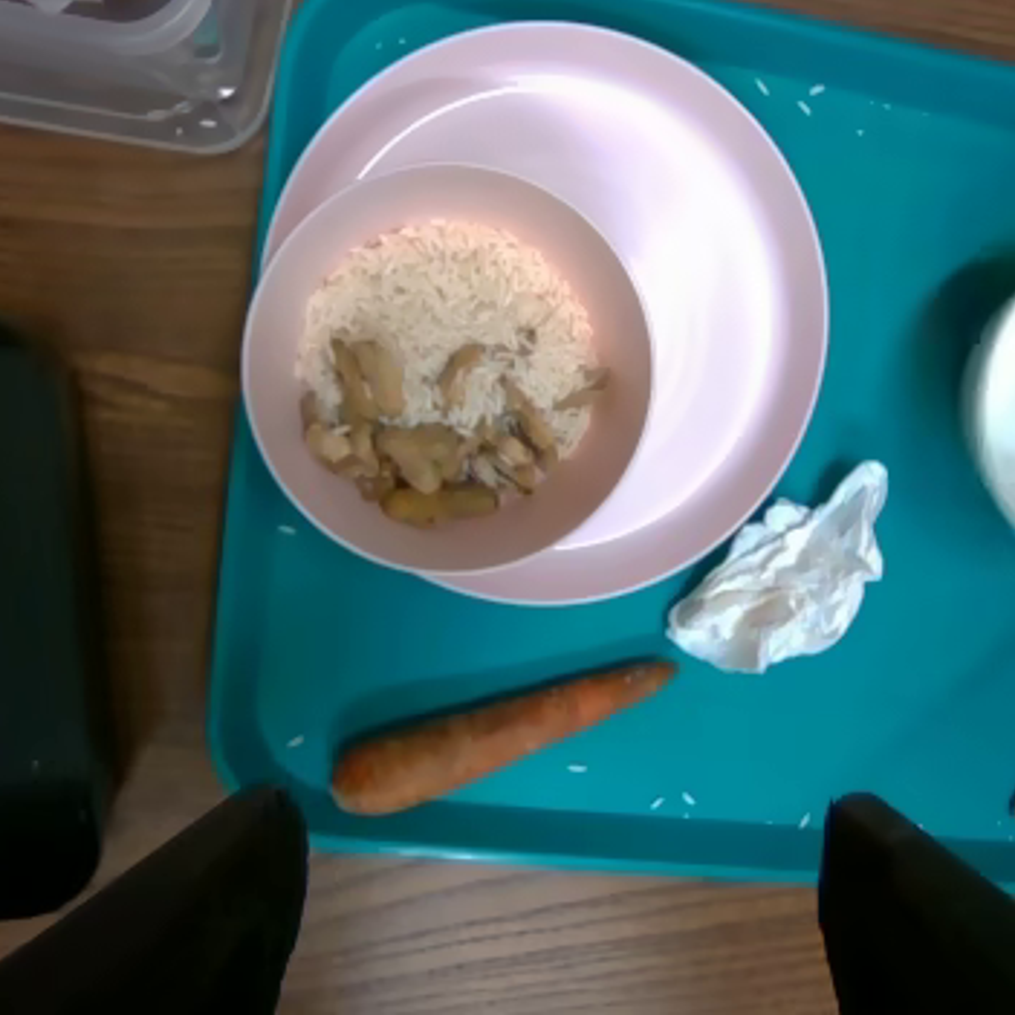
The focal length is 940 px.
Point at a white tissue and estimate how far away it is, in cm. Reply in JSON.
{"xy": [773, 605], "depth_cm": 32.9}
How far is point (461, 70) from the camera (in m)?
0.296
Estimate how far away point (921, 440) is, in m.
0.352
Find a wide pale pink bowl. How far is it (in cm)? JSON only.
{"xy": [432, 192], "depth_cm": 28.2}
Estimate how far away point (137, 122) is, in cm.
29.4
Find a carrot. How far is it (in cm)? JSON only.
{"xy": [420, 759], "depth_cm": 32.1}
